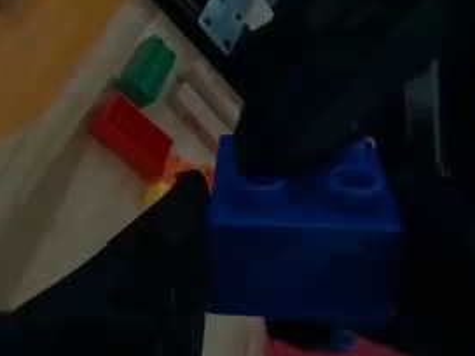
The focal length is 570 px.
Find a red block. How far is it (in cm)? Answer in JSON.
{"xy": [124, 128], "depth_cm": 44.2}
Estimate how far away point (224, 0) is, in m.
0.627
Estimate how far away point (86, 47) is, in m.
0.466
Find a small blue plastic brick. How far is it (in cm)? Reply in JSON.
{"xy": [306, 231], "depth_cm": 8.7}
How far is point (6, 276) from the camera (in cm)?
34.5
